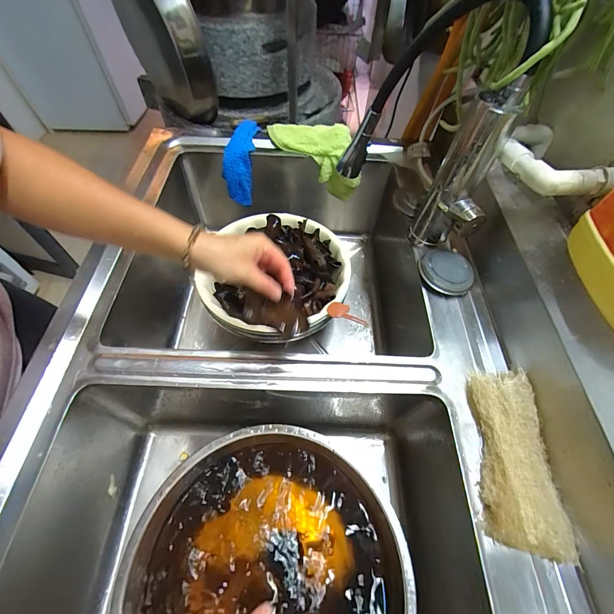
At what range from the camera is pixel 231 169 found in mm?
661

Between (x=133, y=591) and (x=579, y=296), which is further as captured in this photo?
(x=133, y=591)

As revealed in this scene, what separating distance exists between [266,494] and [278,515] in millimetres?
31

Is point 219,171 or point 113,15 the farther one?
point 113,15

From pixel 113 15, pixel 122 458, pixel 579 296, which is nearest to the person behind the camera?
pixel 579 296

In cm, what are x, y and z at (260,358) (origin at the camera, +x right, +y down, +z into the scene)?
(-6.1, 6.8, 41.3)

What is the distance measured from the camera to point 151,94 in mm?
1134

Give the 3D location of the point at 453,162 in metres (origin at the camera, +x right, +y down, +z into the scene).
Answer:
(0.196, -0.194, 0.423)

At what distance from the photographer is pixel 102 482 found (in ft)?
1.43

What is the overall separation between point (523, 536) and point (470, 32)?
1.962ft

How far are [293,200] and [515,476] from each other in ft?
2.25

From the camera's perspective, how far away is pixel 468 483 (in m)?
0.34

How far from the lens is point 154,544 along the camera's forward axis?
0.41m

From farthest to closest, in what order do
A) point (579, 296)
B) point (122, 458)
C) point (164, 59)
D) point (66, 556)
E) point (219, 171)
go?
point (164, 59)
point (219, 171)
point (122, 458)
point (66, 556)
point (579, 296)

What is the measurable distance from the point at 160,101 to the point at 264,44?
0.45 m

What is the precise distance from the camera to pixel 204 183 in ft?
2.36

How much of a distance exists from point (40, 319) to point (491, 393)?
690mm

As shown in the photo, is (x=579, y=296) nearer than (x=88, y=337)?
Yes

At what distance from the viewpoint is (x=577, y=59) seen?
0.42m

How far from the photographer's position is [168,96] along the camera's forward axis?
101.8 cm

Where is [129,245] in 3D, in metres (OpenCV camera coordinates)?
(-0.193, -0.067, 0.344)

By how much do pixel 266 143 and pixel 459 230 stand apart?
0.45m

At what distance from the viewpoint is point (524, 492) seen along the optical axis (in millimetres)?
303
